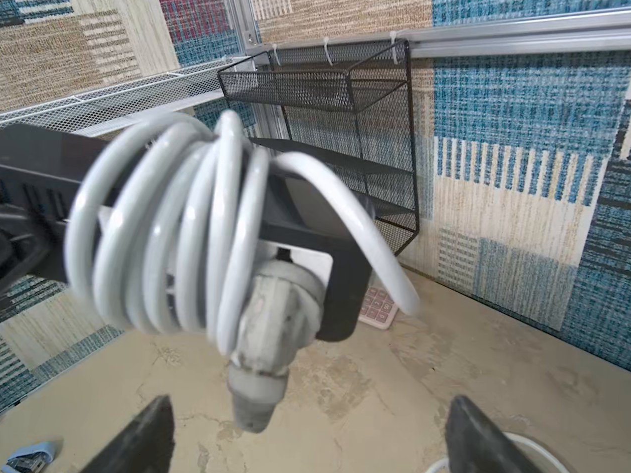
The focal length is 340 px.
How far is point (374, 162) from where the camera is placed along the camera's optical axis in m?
0.630

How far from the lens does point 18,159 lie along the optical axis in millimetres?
128

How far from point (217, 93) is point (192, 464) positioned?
58.5cm

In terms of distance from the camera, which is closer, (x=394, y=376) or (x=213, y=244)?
(x=213, y=244)

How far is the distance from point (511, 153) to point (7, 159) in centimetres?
50.8

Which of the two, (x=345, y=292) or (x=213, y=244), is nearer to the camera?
(x=213, y=244)

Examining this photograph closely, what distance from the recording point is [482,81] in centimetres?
43.8

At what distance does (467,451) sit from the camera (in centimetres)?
8.6

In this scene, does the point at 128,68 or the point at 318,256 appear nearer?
the point at 318,256

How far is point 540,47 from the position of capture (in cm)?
34.8

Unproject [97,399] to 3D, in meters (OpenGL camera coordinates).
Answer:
(-0.357, -0.248, -0.549)

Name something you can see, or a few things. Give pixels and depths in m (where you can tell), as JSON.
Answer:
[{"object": "strip", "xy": [3, 170], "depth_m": 0.123}, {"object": "cord", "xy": [170, 233]}, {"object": "grey plug", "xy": [268, 342]}]

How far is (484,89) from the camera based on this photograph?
0.441 m

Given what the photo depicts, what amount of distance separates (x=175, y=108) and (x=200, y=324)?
58.5cm

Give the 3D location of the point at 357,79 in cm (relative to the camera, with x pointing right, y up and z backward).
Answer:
(6.4, 22.6, -51.7)

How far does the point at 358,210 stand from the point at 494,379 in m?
0.462

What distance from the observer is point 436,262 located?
0.634 metres

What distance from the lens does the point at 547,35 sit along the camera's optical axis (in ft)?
1.131
